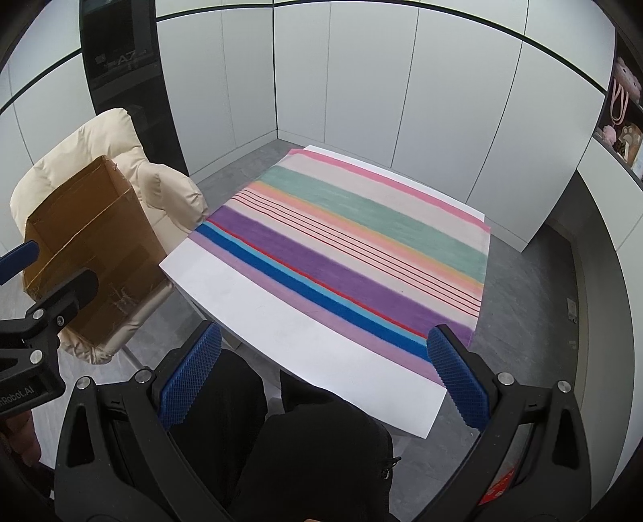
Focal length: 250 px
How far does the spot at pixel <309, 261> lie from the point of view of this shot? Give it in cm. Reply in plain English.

43.2 cm from the camera.

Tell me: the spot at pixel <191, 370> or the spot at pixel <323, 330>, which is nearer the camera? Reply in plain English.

Looks like the spot at pixel <191, 370>.

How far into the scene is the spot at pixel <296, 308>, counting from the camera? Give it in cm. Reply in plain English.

Roughly 37.4 cm from the viewpoint.

